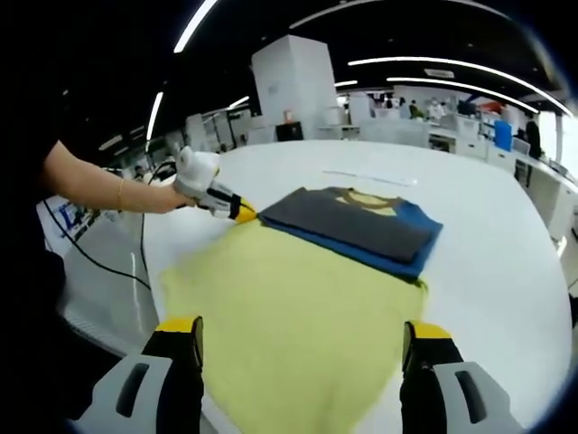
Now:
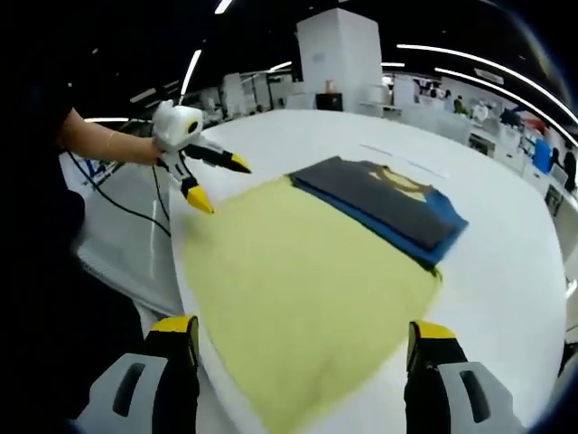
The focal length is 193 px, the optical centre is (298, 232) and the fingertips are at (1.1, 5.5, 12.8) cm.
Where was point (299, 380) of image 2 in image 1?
[304, 414]
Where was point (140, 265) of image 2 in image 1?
[127, 324]
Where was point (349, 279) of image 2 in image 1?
[332, 310]
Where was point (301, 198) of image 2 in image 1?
[271, 236]
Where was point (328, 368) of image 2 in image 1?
[332, 398]
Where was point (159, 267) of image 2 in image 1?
[146, 324]
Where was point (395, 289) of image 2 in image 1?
[381, 310]
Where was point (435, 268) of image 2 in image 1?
[419, 279]
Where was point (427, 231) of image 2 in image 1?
[402, 245]
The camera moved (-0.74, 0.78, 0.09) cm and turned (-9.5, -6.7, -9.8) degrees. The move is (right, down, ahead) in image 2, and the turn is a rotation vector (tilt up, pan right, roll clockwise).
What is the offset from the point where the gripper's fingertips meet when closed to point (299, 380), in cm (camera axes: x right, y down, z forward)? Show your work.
Same point in image 1: (304, 414)
Lens distortion: too large to triangulate
Depth by eye ≈ 12.7 cm
Right of the camera ≈ 0.1 cm
Down from the camera ≈ 12.5 cm
Offset = (right, down, depth) - fingertips = (0.1, 12.5, 12.7) - (1.1, 5.5, 12.8) = (-1.0, 7.0, -0.1) cm
Would closing now pinch that exact spot? no
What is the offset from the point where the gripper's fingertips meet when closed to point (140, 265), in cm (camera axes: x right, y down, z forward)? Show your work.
Same point in image 1: (127, 324)
Lens distortion: too large to triangulate
Depth by eye ≈ 19.5 cm
Right of the camera ≈ -21.7 cm
Down from the camera ≈ 4.6 cm
Offset = (right, down, depth) - fingertips = (-21.7, 4.6, 19.5) - (1.1, 5.5, 12.8) = (-22.8, -0.9, 6.7) cm
Would closing now pinch that exact spot? no
